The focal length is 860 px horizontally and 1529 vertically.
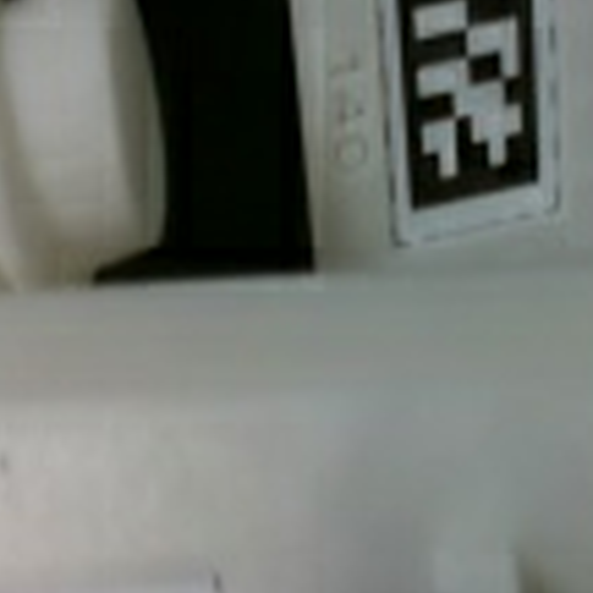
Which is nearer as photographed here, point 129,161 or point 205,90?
point 129,161

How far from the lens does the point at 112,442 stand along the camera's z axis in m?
0.076

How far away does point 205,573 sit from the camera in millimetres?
79

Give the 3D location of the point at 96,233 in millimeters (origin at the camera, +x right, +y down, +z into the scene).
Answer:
(-22, -4, 101)

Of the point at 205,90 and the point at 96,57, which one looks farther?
the point at 205,90

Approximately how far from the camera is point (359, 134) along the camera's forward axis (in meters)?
0.129

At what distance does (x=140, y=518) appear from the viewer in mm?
78

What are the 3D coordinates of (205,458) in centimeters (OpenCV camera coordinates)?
(-0.8, 0.8, 7.6)

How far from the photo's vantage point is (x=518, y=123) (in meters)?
0.127

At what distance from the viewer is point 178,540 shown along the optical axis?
0.256 feet

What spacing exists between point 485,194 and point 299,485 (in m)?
0.063

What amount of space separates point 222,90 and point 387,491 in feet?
0.241

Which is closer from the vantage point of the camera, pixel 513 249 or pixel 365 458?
pixel 365 458

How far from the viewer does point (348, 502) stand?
76 millimetres

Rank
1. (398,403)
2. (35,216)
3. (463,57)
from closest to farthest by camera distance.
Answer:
(398,403) < (35,216) < (463,57)

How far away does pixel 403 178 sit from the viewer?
0.130 meters

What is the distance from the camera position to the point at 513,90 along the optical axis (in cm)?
12.6

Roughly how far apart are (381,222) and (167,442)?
62mm

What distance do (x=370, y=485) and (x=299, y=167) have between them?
7.0 centimetres

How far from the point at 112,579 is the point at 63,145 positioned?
3.2 cm

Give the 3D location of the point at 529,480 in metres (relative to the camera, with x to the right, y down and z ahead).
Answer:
(0.020, 0.009, 0.074)

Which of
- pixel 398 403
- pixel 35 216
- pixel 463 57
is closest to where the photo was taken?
pixel 398 403
